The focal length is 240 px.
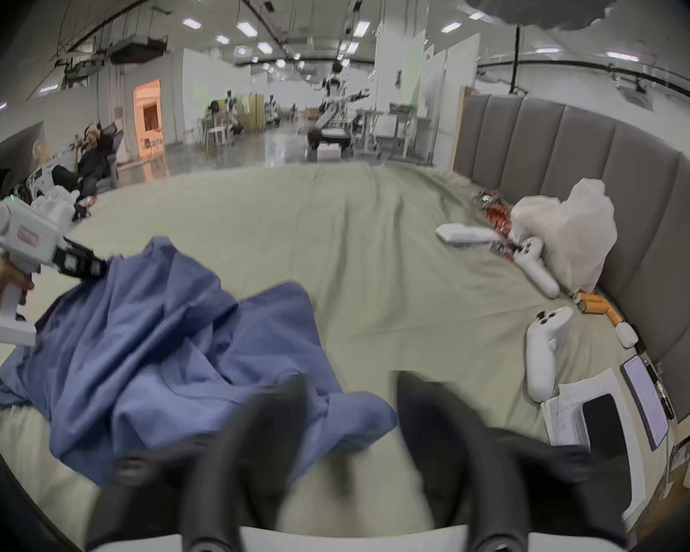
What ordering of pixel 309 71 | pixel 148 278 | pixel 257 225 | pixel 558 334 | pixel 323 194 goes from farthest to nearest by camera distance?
pixel 309 71, pixel 323 194, pixel 257 225, pixel 148 278, pixel 558 334

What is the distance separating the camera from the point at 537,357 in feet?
0.64

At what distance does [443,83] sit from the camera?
2.23m

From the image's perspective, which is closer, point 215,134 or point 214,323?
point 214,323

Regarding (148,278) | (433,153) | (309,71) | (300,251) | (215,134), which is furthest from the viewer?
(309,71)

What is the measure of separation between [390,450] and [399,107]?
382.0 centimetres

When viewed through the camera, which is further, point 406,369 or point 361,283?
point 361,283

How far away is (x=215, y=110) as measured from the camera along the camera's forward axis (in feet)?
14.27

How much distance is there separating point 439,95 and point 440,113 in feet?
0.95

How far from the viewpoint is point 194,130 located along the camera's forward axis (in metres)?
4.76

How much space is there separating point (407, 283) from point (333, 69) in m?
4.16

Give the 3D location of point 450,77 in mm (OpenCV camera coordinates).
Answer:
(1244, -2393, 2014)

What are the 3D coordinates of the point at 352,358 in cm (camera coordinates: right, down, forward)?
(0.7, 7.9, 21.9)

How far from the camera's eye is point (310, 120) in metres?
5.34

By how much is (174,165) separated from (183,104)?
274.5 cm

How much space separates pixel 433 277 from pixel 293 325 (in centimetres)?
20.2

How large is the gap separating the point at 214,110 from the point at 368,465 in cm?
670.7

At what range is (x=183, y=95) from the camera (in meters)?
3.99

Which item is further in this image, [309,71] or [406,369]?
[309,71]

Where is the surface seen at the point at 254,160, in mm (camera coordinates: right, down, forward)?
(-1354, -1688, 3108)

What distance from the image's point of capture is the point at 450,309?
27.3 cm

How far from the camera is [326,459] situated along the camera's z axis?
0.15m

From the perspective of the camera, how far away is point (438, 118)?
2.57m
